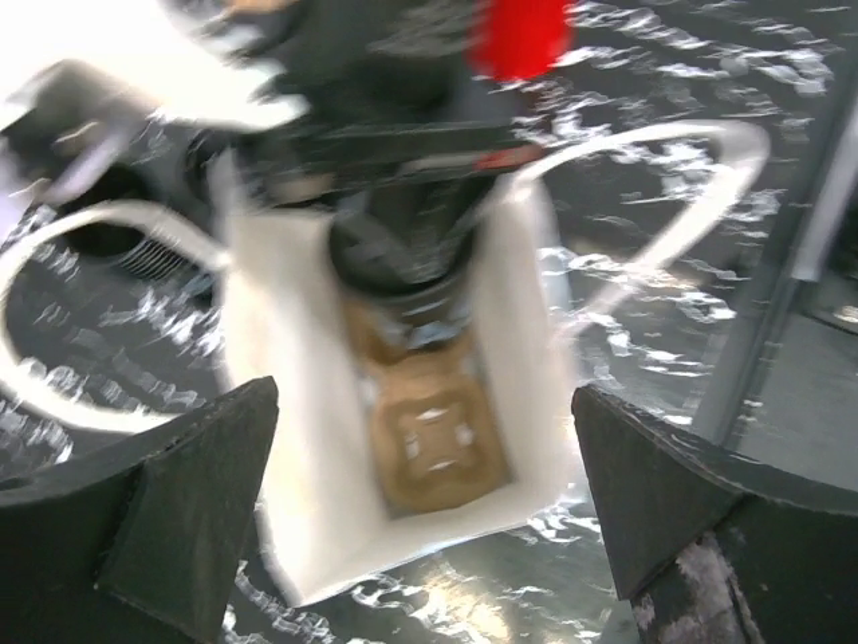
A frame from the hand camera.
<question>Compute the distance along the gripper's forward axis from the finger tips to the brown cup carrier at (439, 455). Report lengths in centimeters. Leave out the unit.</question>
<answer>11.9</answer>
